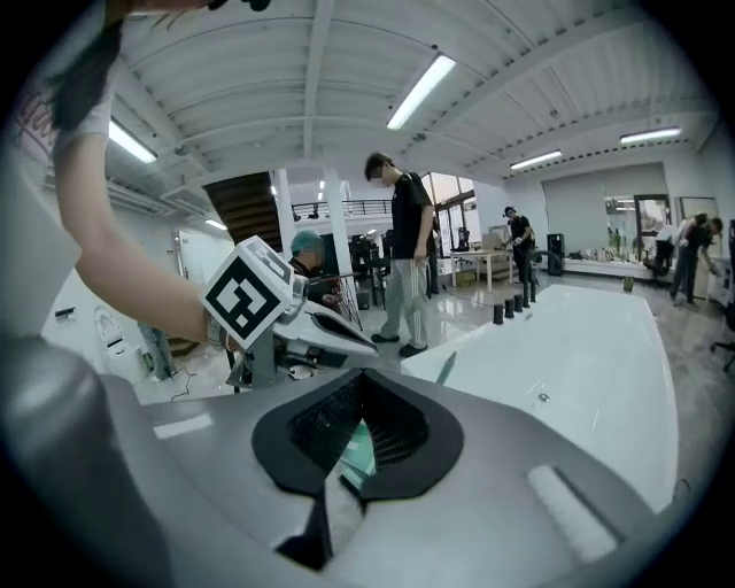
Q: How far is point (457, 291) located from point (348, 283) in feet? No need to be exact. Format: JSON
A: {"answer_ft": 7}
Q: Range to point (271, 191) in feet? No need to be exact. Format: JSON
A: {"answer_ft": 9}
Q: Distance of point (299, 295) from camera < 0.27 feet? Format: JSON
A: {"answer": false}
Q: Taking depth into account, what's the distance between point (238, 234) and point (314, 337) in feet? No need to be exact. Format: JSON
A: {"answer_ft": 15}
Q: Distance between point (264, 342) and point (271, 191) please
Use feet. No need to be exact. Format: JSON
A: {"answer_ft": 12}
